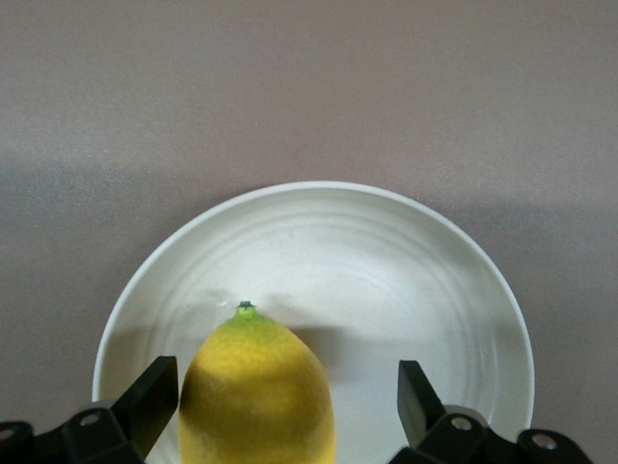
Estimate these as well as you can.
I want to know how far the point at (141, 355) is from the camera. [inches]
6.7 inches
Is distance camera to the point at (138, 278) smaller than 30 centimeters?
yes
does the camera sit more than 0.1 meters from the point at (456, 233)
yes
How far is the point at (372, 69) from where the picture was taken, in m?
0.178 meters
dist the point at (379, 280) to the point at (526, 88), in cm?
12.0 centimeters
